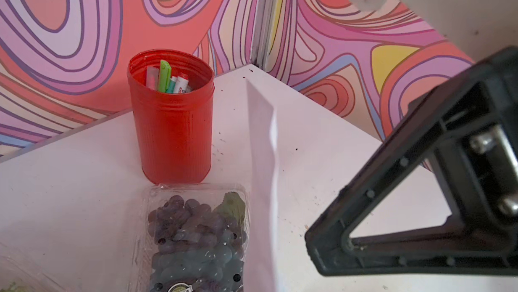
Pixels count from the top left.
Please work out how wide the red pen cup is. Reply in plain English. About 9.9 cm across.
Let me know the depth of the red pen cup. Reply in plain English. Close to 35.7 cm.
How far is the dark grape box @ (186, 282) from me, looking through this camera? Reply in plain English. 27.6 cm, roughly.
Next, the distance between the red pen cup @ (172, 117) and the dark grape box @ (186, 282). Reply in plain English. It comes to 19.2 cm.
